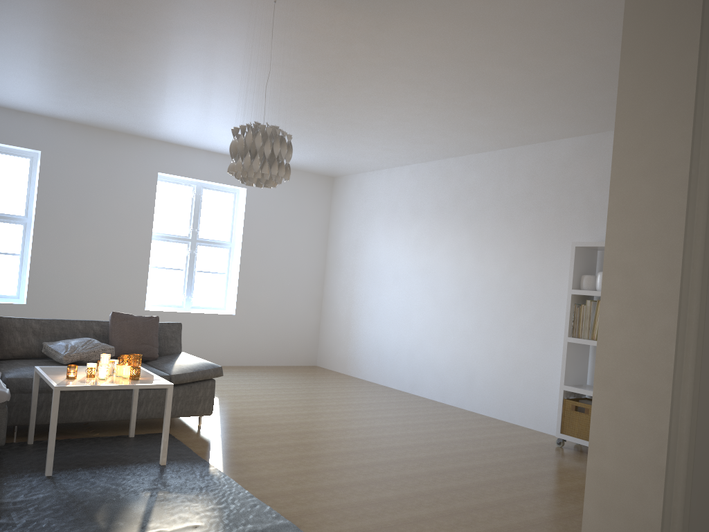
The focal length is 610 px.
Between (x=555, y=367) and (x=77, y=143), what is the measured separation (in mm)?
5744

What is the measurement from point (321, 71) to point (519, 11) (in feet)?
5.51

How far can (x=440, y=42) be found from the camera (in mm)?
3878

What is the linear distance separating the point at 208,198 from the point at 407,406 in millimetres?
3929

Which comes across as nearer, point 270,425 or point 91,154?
point 270,425

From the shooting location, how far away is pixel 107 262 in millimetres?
7290

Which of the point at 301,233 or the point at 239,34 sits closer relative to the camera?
the point at 239,34

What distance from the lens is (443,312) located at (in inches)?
275

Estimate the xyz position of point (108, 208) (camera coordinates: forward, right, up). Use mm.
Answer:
(7275, -2917, 800)

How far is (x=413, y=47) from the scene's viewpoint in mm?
3993

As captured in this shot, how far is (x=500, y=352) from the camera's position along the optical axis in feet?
20.6

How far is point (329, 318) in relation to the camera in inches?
349

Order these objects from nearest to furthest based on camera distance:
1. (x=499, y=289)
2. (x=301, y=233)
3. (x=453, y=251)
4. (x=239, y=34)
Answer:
1. (x=239, y=34)
2. (x=499, y=289)
3. (x=453, y=251)
4. (x=301, y=233)

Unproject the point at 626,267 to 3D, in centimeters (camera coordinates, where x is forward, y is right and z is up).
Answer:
(110, 49, 2)

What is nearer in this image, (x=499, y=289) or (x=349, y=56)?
(x=349, y=56)

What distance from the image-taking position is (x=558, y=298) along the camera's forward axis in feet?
18.9

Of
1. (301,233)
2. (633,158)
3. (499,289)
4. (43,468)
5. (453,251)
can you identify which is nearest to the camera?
(633,158)

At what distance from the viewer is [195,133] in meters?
7.00

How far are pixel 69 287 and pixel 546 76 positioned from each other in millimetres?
5597

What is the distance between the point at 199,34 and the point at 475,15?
183cm

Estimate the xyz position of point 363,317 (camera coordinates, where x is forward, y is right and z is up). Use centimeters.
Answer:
(821, 12, -56)

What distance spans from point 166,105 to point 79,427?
3120 mm

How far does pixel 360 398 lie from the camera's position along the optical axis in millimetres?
6683
